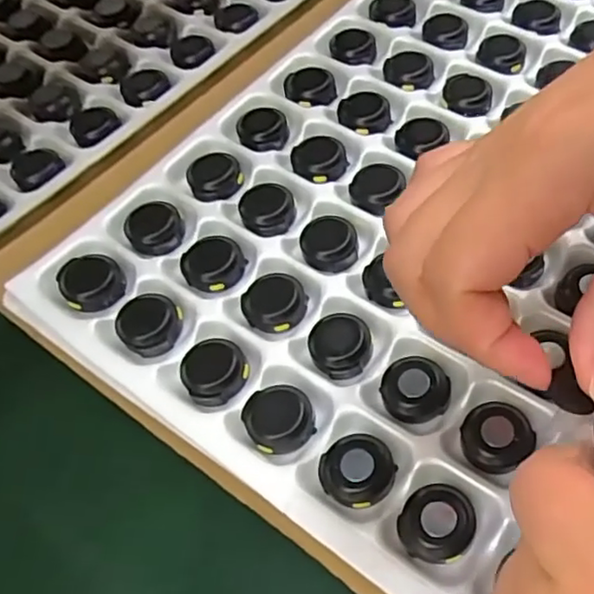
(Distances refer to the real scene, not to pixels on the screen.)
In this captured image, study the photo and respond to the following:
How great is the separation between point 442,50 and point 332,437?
259mm

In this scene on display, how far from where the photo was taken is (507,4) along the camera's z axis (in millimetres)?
415

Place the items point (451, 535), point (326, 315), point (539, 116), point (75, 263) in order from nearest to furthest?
point (539, 116), point (451, 535), point (326, 315), point (75, 263)

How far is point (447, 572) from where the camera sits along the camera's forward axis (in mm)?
229

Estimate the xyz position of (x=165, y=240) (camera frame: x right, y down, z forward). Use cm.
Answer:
(-6.6, -2.8, 34.3)

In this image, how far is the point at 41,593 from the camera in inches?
10.39

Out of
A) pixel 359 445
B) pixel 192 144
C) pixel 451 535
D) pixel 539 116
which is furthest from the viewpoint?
pixel 192 144

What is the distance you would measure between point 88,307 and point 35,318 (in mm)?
24

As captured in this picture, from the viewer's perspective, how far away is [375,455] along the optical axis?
253 mm

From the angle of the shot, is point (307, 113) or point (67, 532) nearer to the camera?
point (67, 532)

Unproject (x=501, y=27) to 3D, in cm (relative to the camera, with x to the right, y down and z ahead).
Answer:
(13.2, -17.1, 39.5)

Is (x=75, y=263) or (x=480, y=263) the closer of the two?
(x=480, y=263)

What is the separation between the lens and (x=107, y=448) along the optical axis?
29.8 centimetres

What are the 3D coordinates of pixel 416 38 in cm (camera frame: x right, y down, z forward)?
(7.8, -16.3, 40.2)

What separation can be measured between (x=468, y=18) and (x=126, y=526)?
0.362 m

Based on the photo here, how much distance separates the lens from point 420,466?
0.815 feet

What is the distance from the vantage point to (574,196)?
0.468ft

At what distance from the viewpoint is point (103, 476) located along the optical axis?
0.952ft

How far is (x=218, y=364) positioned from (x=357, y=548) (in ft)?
0.359

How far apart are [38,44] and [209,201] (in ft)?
0.712

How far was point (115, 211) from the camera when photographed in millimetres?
352

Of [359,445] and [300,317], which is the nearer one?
[359,445]

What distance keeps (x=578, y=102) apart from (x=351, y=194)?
198 mm
